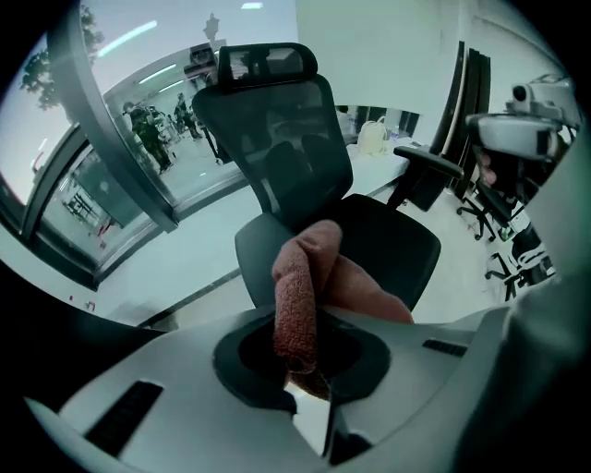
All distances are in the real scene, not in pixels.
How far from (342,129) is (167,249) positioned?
60.71 inches

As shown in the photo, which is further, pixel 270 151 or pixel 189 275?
pixel 189 275

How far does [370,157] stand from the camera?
35.21 inches

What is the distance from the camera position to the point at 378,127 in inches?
30.01

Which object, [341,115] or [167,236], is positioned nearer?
[167,236]

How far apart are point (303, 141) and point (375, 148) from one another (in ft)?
2.61

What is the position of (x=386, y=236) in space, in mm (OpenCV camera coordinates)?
(320, 4, 442)

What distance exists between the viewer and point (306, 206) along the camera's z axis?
21.46 inches

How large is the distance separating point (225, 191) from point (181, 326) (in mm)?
942

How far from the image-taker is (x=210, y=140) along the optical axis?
0.57 meters

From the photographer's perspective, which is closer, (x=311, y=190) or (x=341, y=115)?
(x=311, y=190)

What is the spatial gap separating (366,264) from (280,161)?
1.428 ft

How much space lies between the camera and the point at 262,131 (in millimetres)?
386

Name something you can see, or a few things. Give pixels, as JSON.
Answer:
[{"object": "reddish-brown cloth", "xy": [300, 296]}]

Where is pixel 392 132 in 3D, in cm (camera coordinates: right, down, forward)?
(81.2, -86.5, 86.5)

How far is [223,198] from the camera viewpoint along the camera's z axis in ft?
2.41

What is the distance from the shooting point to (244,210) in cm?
72.5

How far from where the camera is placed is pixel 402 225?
45.5 cm
